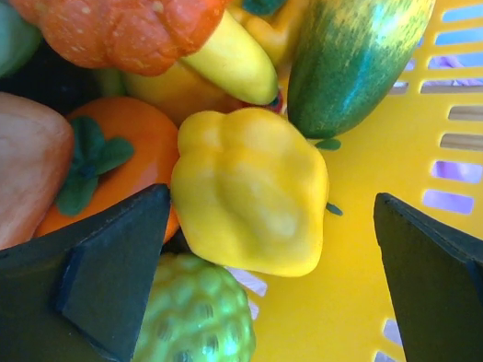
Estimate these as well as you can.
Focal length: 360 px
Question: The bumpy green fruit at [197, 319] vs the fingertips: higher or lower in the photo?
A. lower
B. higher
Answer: A

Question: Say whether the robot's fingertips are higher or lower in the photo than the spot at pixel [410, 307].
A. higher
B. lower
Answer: A

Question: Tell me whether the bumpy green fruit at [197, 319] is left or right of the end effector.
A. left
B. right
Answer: A

